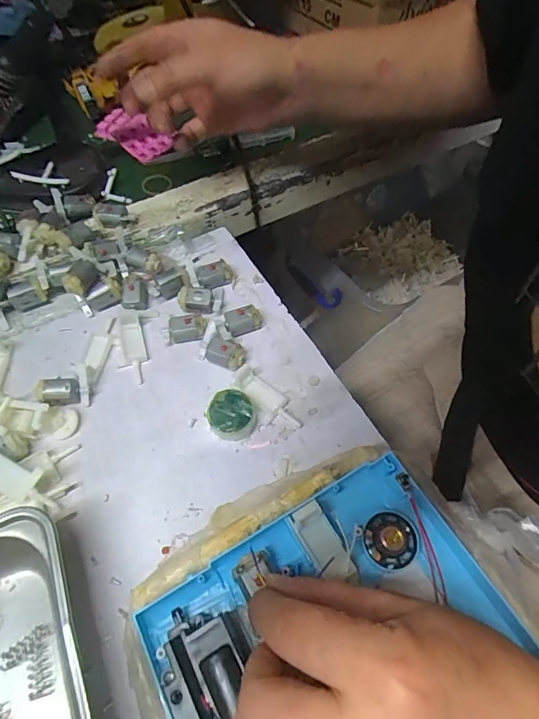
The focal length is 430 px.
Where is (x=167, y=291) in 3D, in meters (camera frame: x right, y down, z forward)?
(-0.085, -0.057, 0.358)

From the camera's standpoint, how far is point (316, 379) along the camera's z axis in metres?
0.327

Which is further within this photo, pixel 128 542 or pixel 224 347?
pixel 224 347

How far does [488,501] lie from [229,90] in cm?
37.4

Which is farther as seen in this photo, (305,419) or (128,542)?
(305,419)

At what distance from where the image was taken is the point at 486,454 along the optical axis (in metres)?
0.329

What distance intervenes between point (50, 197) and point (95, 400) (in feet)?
0.702

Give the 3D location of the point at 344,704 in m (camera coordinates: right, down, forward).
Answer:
(0.024, 0.112, 0.140)

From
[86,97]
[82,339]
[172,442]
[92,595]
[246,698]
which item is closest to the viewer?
[246,698]

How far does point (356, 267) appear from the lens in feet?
3.325

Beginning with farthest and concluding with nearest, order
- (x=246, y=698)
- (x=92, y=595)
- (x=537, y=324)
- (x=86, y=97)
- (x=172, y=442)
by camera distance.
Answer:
(x=86, y=97), (x=172, y=442), (x=92, y=595), (x=537, y=324), (x=246, y=698)

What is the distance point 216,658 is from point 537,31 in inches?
18.52

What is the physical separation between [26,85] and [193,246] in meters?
0.238

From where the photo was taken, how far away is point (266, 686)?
15.1 cm

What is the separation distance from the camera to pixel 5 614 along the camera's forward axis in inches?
9.49

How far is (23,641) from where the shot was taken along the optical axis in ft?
0.764

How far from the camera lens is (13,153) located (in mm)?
457

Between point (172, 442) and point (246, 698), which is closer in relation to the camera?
point (246, 698)

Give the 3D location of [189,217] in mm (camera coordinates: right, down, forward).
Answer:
(-75, -133, 402)

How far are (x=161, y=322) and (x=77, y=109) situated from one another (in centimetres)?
33.5

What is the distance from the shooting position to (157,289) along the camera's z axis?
0.356m

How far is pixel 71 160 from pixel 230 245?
7.54 inches

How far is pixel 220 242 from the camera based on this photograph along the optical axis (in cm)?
39.9
